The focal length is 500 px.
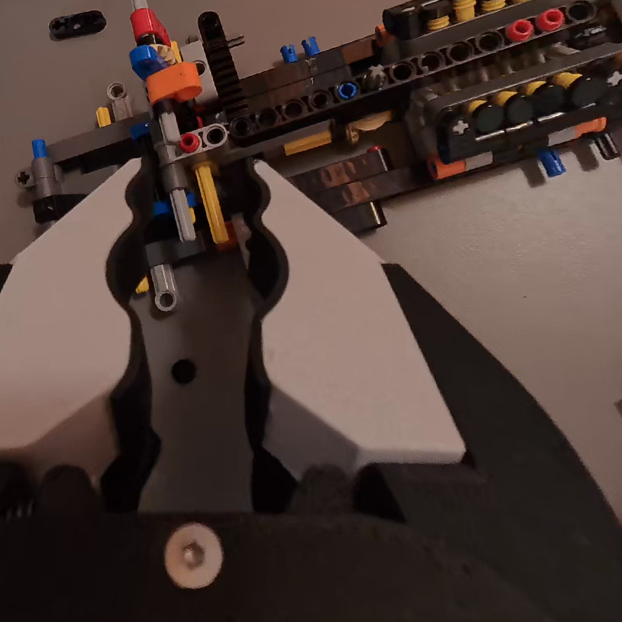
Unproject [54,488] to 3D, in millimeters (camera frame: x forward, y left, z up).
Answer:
(58, 30, -20)

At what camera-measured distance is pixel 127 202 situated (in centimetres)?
10.2

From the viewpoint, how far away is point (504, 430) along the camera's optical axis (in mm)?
77

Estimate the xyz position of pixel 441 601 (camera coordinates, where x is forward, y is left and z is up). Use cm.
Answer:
(5.7, -1.1, -2.6)

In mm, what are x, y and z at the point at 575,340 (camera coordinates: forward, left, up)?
(175, -75, -5)

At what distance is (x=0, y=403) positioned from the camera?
2.52 inches

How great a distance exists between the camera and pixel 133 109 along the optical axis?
17.1 cm

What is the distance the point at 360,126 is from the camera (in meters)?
0.159

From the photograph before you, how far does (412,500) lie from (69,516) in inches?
1.53

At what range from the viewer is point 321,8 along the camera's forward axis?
0.174 metres

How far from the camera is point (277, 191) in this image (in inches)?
4.46

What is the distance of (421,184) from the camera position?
0.164m

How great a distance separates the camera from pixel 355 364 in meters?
0.081
